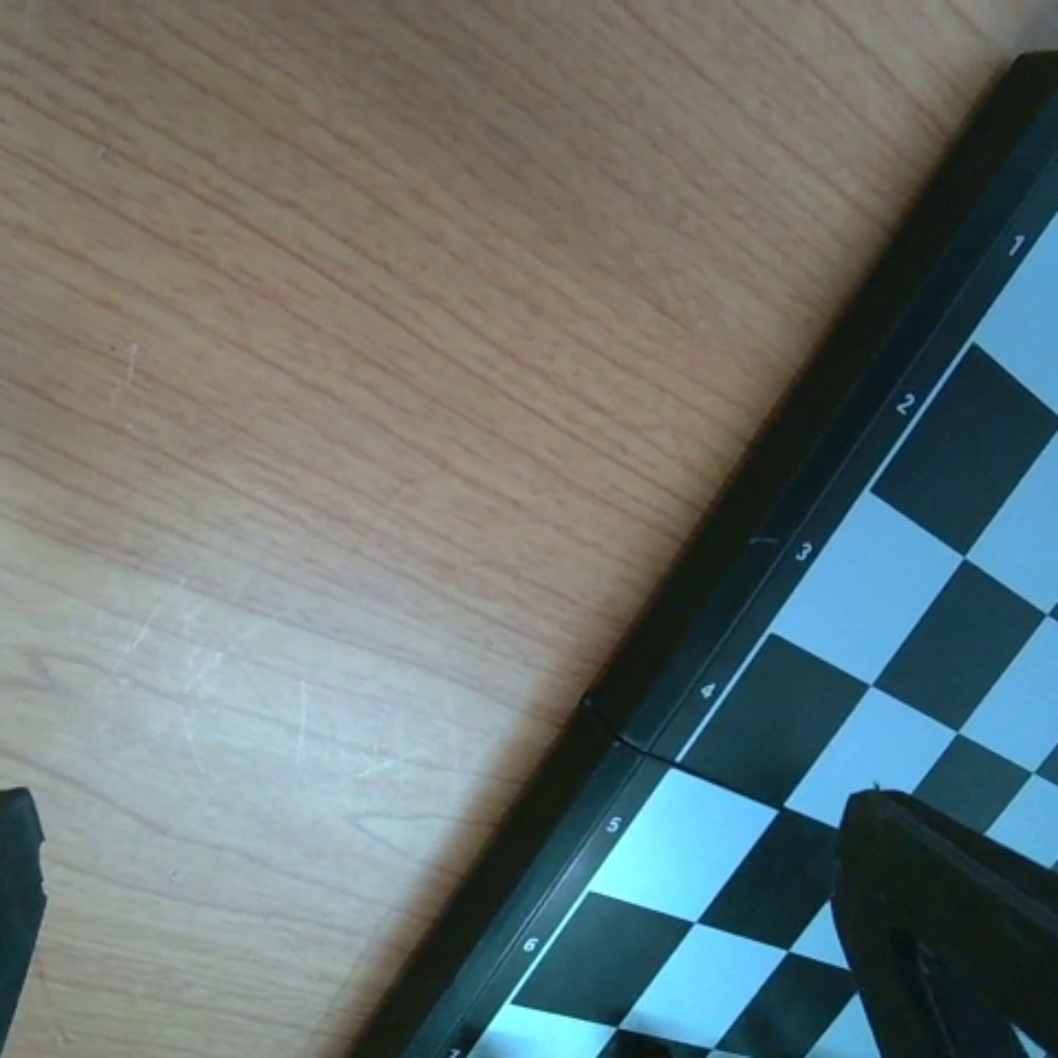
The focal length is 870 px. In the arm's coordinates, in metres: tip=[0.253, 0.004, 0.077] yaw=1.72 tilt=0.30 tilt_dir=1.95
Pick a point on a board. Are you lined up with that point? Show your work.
Board: pixel (904, 607)
Where the gripper would land: (330, 598)
Gap right in the image: about 0.113 m
Gap up in the image: about -0.010 m
Image right, in the arm's axes = (cos(yaw), sin(yaw)) = (cos(1.72), sin(1.72)) = (-0.149, 0.989)
Image up, in the arm's axes = (-sin(yaw), cos(yaw)) = (-0.989, -0.149)
Move = gap right * image right + gap up * image up = 0.113 * (-0.149, 0.989) + (-0.010) * (-0.989, -0.149) = (-0.007, 0.113) m
New position = tip + move = (0.253, 0.004) + (-0.007, 0.113) = (0.246, 0.117) m
Length of the move = sqrt((-0.007)^2 + 0.113^2) = 0.113 m
Lined up (within 0.02 m)? 0.113 >= 0.02, so no
